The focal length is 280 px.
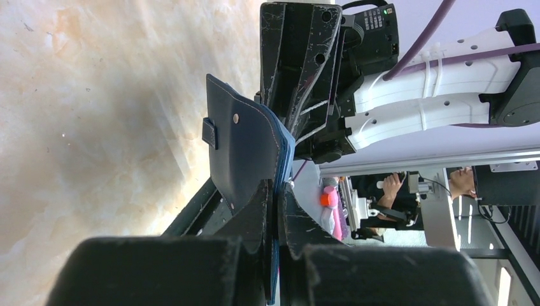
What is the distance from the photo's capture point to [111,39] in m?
0.22

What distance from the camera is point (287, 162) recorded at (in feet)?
0.45

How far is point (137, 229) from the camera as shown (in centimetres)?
22.4

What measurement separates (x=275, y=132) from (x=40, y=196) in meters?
0.15

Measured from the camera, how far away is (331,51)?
235mm

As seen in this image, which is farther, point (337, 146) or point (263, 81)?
point (337, 146)

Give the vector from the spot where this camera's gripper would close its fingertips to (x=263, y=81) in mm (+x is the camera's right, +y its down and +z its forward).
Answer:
(-9, -77, 72)

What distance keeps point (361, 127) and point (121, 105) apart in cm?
34.6

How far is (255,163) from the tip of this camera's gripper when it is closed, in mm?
34

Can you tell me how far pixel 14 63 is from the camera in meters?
0.16

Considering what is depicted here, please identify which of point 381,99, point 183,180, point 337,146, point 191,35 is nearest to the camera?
point 183,180

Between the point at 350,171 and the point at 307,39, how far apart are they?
0.71 metres

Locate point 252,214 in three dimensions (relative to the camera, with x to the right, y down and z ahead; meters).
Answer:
(-0.008, 0.021, 0.095)

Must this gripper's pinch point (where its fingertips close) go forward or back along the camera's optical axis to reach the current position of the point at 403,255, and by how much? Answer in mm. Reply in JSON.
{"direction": "back", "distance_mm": 117}

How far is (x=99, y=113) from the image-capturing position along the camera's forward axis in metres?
0.20

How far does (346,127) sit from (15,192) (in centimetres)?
40.7

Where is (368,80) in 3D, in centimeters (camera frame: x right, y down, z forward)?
(11.6, -8.9, 33.9)

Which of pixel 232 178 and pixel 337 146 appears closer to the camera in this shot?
pixel 232 178

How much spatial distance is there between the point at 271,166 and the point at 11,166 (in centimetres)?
14.4

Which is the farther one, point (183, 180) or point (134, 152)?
point (183, 180)

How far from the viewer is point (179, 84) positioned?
0.29 m

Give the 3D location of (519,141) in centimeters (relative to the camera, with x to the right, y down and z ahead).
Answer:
(66.1, -3.0, 73.4)

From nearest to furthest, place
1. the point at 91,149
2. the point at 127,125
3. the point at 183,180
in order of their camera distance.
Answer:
1. the point at 91,149
2. the point at 127,125
3. the point at 183,180

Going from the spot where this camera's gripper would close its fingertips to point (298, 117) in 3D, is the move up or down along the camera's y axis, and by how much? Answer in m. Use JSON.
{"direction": "up", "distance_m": 0.047}

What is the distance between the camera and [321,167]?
91.1 centimetres

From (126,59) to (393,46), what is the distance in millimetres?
261

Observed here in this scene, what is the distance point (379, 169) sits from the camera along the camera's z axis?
861 mm
